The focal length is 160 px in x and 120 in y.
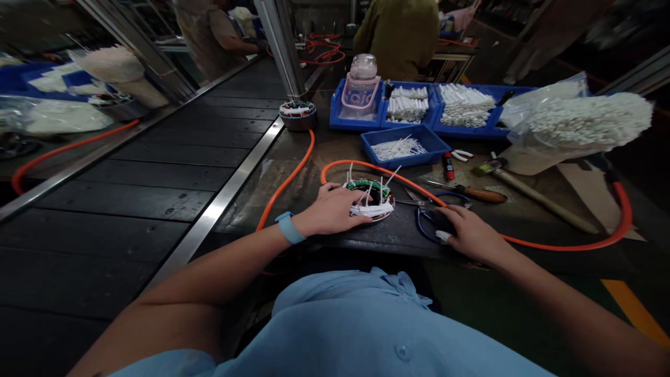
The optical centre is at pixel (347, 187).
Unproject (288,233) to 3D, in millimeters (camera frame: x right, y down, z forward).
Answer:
(-79, 81, 219)

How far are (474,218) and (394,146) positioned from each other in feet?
1.022

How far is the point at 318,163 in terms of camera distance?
1.531 feet

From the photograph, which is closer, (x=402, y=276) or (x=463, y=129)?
(x=402, y=276)

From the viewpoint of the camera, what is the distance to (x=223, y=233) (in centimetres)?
35.7

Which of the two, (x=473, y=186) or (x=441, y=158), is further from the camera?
(x=441, y=158)

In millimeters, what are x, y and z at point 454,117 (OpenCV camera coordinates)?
(304, -265, 466)

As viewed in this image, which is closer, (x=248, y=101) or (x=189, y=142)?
(x=189, y=142)

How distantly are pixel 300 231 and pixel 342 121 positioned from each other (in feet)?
1.505

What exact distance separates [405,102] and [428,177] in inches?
12.90

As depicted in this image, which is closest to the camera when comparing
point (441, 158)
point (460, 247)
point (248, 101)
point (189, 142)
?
point (460, 247)

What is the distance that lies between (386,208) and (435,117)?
417 millimetres

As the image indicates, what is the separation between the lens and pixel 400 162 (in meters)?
0.400

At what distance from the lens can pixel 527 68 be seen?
5.965 ft

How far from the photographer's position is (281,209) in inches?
14.92

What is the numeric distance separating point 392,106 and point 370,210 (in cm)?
46.3

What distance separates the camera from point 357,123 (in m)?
0.513

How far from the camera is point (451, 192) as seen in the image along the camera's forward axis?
0.389 m

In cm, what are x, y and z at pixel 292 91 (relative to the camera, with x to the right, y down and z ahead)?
(-18.2, -41.4, 53.7)

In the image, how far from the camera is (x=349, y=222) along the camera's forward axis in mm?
254

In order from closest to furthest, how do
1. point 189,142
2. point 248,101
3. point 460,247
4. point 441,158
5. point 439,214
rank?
1. point 460,247
2. point 439,214
3. point 441,158
4. point 189,142
5. point 248,101

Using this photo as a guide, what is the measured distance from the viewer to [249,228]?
0.353 metres

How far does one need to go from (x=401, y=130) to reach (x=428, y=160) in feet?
0.476
